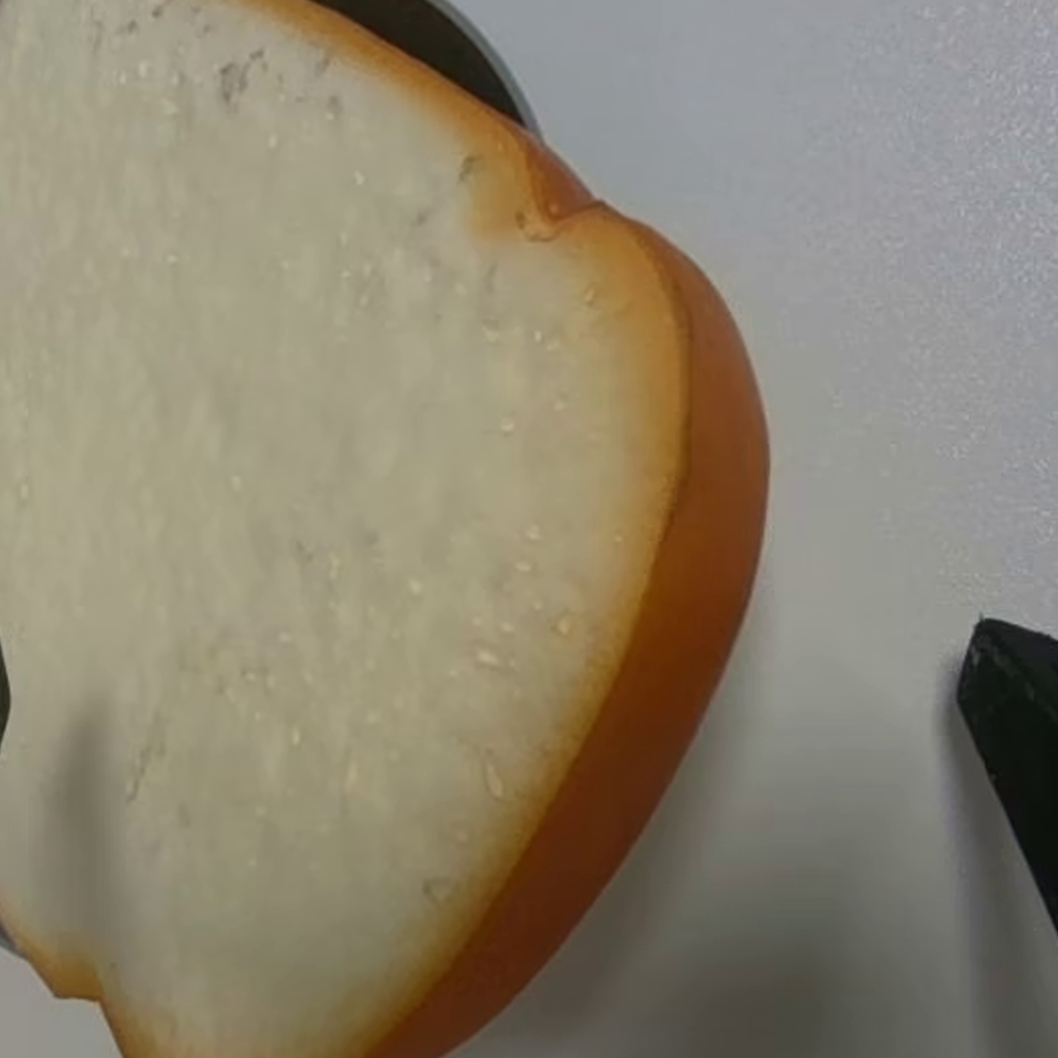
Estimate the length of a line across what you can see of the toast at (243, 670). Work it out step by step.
Real size ~ 10.2 cm
Edge pixels: (116, 1036), (449, 81)
Size in pixels = sqrt((449 - 116)**2 + (1036 - 81)**2) = 1011 px
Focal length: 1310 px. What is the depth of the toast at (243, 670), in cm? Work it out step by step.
Depth = focal length * real size / size in pixels = 1310 * 10.2 / 1011 = 13.2 cm
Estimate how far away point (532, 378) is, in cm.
11.1
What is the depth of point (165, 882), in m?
0.136
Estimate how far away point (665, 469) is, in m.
0.103
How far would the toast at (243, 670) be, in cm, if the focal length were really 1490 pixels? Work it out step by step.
Depth = focal length * real size / size in pixels = 1490 * 10.2 / 1011 = 15.0 cm
